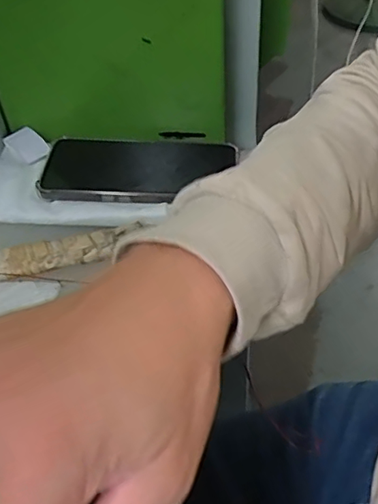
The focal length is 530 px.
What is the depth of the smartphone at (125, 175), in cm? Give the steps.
Edges: (45, 162), (235, 165)
True size across the line of sight ≈ 16.3 cm
Apparent size = √((235 − 45)² + (165 − 162)²) = 190 px
Depth = focal length × true size / apparent size = 530 × 16.3 / 190 = 45.5 cm
